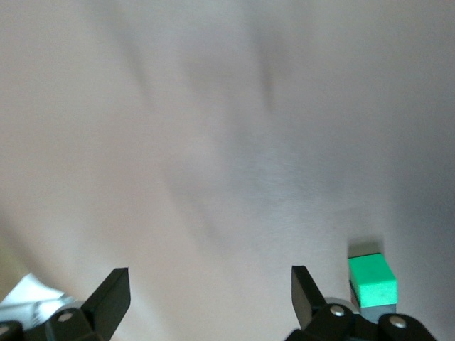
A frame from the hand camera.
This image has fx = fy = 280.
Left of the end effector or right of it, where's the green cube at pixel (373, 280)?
Right.
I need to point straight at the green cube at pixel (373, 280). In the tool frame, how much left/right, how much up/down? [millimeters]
149 mm to the right, then 56 mm down.
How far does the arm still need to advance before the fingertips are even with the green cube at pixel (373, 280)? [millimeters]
89 mm.
